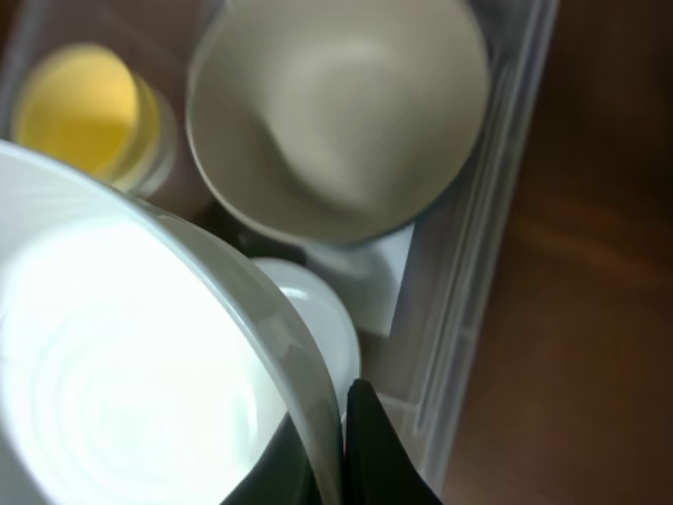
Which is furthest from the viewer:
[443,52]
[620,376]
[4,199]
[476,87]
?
[620,376]

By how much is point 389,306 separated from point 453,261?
5.5 centimetres

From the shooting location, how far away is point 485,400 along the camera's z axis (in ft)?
1.001

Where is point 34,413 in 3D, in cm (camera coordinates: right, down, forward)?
(-8.8, 4.7, 13.0)

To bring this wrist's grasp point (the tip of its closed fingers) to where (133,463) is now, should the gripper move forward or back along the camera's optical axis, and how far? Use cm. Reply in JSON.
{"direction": "forward", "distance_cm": 3.0}

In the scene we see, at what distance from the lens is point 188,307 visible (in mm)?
117

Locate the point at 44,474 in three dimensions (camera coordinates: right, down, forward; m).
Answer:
(-0.085, 0.065, 0.130)

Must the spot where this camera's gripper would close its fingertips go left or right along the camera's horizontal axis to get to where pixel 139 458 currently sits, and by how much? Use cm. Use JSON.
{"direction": "left", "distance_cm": 5.3}

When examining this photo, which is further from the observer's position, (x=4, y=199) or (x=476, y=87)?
(x=476, y=87)

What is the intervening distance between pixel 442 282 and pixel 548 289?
7.0 cm

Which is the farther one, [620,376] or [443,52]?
[620,376]

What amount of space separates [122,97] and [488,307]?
0.852 ft

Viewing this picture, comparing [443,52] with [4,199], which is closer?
[4,199]

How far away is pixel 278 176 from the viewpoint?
1.018 ft

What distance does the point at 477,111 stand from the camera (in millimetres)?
221

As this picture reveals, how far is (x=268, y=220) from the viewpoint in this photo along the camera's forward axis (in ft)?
0.847

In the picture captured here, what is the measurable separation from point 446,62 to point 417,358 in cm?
19.1

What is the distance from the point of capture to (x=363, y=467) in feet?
0.209

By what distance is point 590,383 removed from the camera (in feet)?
0.963

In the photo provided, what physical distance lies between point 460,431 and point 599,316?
119mm

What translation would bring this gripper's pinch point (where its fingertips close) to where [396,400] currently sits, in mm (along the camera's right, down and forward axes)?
(42, 68, 221)

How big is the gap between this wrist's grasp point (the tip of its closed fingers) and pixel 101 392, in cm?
7.2

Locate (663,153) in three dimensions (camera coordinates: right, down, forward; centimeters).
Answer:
(21.8, -6.6, 30.1)

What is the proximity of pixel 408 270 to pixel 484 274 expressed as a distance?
52 millimetres

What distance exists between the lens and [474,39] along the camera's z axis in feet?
0.748

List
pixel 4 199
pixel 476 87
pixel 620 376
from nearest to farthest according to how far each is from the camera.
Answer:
pixel 4 199 → pixel 476 87 → pixel 620 376

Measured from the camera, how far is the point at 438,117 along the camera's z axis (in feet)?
0.926
